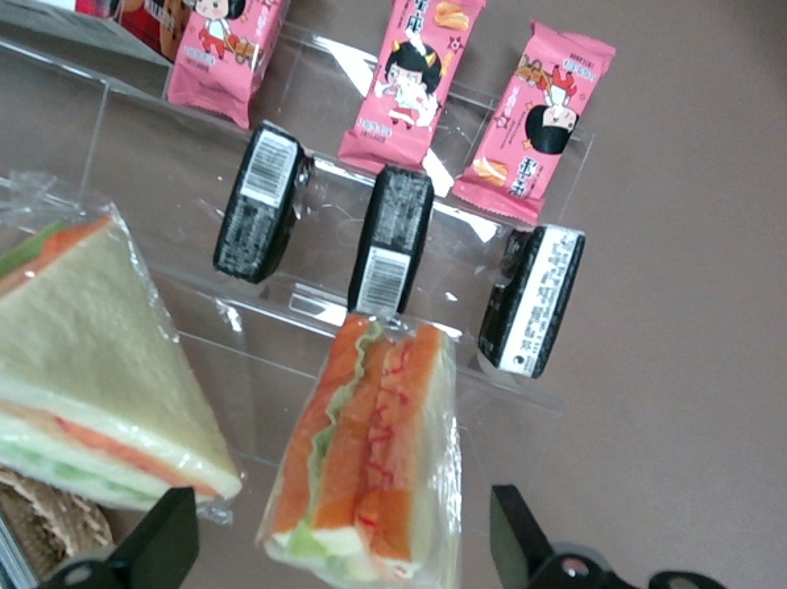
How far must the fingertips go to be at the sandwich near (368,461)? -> The fingertips are 1.1 cm from the sandwich near (368,461).
